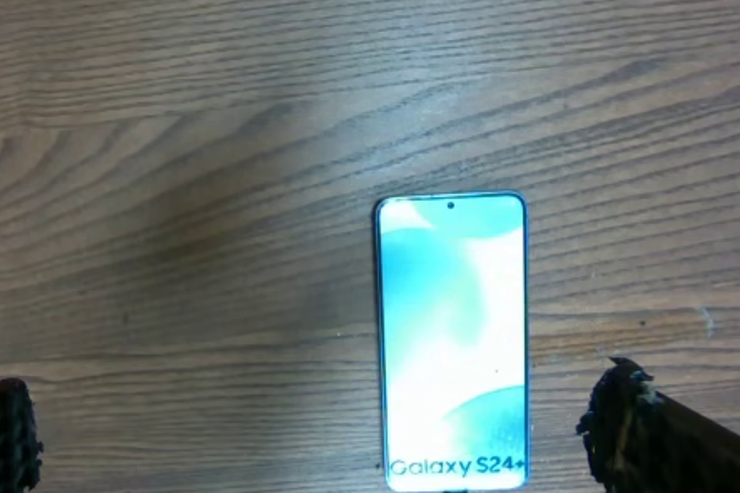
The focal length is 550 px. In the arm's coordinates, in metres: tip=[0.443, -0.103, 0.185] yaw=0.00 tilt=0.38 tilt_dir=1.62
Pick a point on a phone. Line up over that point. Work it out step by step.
Phone: pixel (451, 236)
Spot straight below the gripper: (303, 253)
Offset right in the image ≈ 0.074 m
Offset up in the image ≈ 0.011 m
Image right, in the arm's axes = (cos(yaw), sin(yaw)) = (cos(0.00), sin(0.00)) = (1.000, 0.000)
Image up, in the arm's axes = (-sin(yaw), cos(yaw)) = (0.000, 1.000)
Move = offset right × image right + offset up × image up = 0.074 × (1.000, 0.000) + 0.011 × (0.000, 1.000) = (0.074, 0.011) m
New position = tip + move = (0.443, -0.103) + (0.074, 0.011) = (0.517, -0.092) m
Distance to move = √(0.074² + 0.011²) = 0.075 m
Lined up to begin with (within 0.02 m)? 0.075 ≥ 0.02, so no
